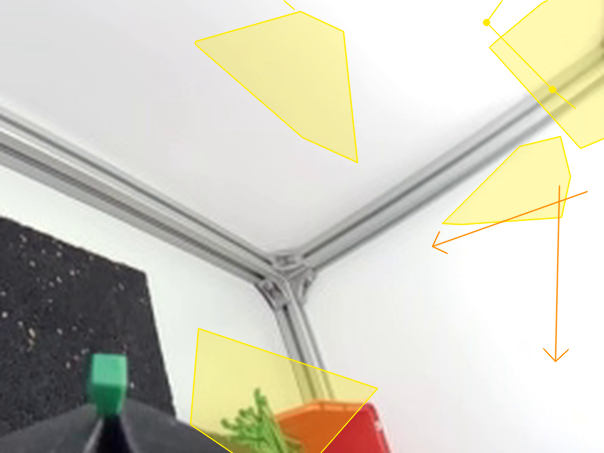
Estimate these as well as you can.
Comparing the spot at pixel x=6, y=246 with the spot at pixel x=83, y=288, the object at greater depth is the spot at pixel x=83, y=288.
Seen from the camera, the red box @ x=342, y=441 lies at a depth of seven hundred four millimetres.
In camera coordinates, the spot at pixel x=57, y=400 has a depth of three hundred ninety-two millimetres.
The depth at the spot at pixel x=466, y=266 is eight hundred forty-two millimetres.
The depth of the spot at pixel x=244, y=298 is eight hundred forty-six millimetres.
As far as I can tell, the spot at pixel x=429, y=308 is eight hundred forty-eight millimetres from the camera.
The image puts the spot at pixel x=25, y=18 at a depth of four hundred thirty-six millimetres.
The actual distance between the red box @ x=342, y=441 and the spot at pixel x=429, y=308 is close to two hundred fifty-two millimetres.
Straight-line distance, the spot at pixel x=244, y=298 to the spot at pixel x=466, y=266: three hundred forty-nine millimetres.
